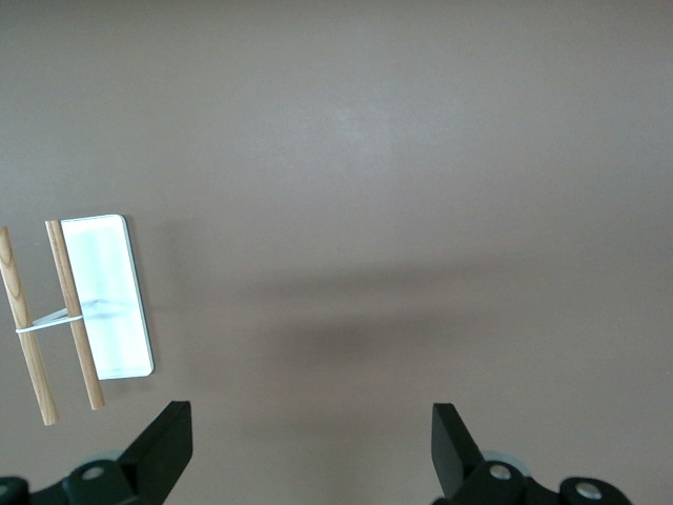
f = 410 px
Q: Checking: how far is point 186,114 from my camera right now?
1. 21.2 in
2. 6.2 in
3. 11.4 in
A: 1
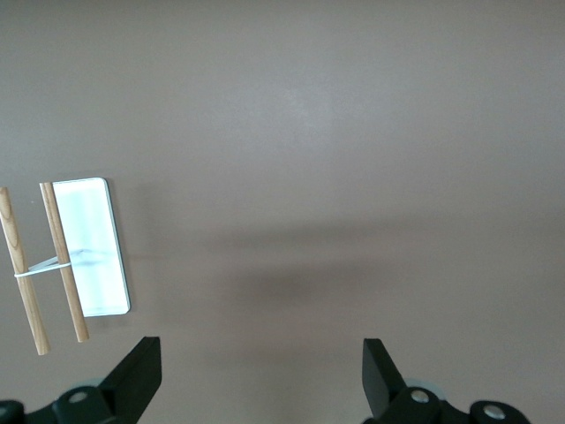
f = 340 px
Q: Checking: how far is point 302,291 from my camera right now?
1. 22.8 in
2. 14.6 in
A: 1
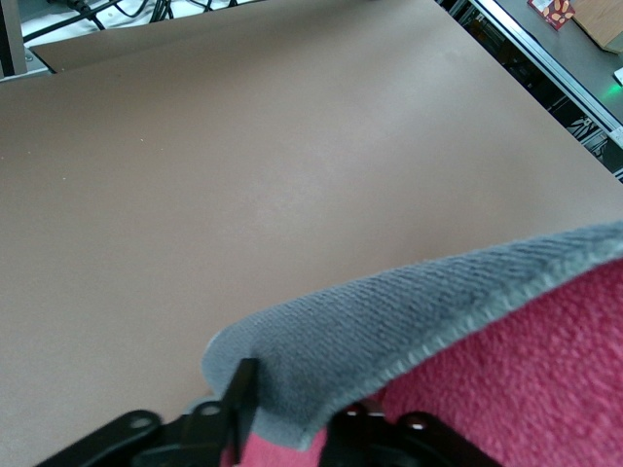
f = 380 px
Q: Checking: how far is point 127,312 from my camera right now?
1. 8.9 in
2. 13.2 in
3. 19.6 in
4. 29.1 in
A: 2
